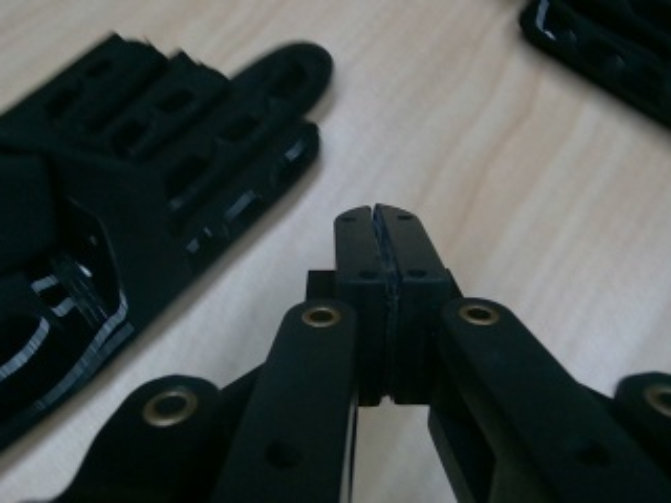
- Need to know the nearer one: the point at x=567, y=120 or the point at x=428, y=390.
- Out of the point at x=567, y=120 and the point at x=428, y=390, closest to the camera is the point at x=428, y=390.
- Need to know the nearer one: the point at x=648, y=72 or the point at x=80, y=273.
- Out of the point at x=648, y=72 and the point at x=80, y=273, closest to the camera is the point at x=80, y=273.
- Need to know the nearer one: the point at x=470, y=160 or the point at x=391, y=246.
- Out of the point at x=470, y=160 and the point at x=391, y=246, closest to the camera is the point at x=391, y=246.
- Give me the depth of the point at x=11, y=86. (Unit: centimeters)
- The scene depth at the point at x=11, y=86 is 17.8 centimetres.
